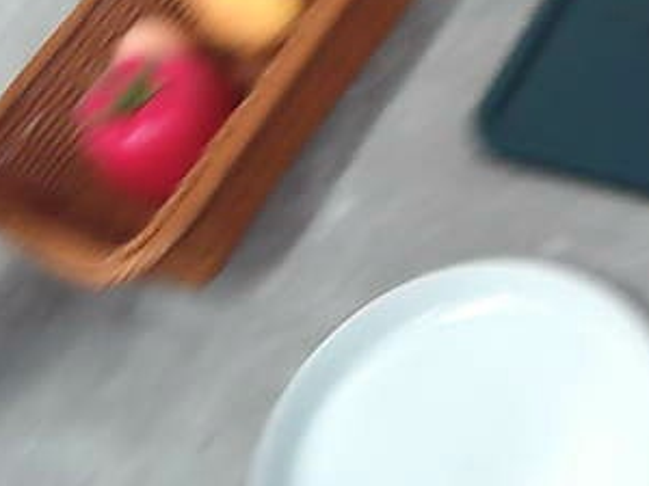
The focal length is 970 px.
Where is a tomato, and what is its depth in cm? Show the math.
Location: (148, 115)
Opposite edges: (105, 176), (196, 52)
Size in the image = sqrt((196 - 105)^2 + (176 - 52)^2) = 154 px
Real size ≈ 7.9 cm
Depth = focal length * real size / size in the image = 970 * 7.9 / 154 = 49.8 cm
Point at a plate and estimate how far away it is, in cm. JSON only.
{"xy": [498, 385], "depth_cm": 40.7}
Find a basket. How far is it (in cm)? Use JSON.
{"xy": [22, 180], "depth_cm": 57.1}
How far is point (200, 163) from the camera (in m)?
0.46
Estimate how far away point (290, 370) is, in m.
0.46
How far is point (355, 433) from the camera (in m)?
0.42
